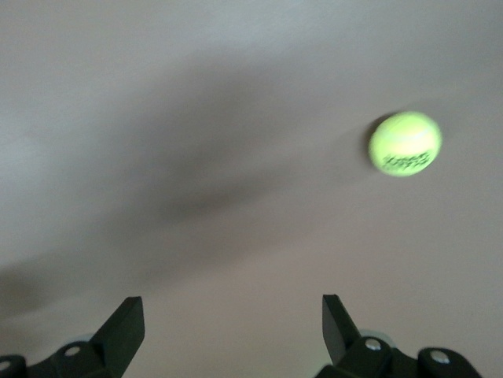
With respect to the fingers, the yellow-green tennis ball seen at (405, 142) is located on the right.
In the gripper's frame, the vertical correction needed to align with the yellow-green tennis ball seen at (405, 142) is 4 inches up.
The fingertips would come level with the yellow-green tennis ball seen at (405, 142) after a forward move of 6 inches.
